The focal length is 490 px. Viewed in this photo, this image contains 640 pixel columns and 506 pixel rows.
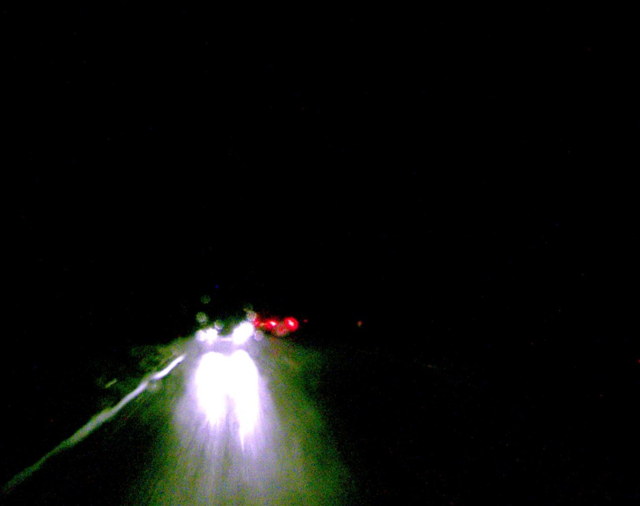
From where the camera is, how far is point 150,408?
27.9 ft

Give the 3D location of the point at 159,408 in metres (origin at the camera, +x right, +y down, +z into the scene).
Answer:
(-3.04, 2.90, 8.57)

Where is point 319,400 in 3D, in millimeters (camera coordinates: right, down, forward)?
(-50, 2803, 9136)

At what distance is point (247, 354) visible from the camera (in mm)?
20352

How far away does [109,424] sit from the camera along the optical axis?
7.15m

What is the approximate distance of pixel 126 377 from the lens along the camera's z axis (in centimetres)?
1121

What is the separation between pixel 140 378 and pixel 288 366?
5124 mm

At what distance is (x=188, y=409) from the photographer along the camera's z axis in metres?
8.38

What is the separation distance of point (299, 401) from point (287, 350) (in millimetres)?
12969

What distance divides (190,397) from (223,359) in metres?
8.55

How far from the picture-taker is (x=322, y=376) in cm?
1273

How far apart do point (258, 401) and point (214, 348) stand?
15.3m

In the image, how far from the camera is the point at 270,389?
35.0ft

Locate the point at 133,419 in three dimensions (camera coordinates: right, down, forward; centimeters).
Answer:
(-316, 279, 754)

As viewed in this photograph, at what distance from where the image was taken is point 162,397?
9.67 meters

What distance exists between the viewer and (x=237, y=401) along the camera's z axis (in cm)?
911
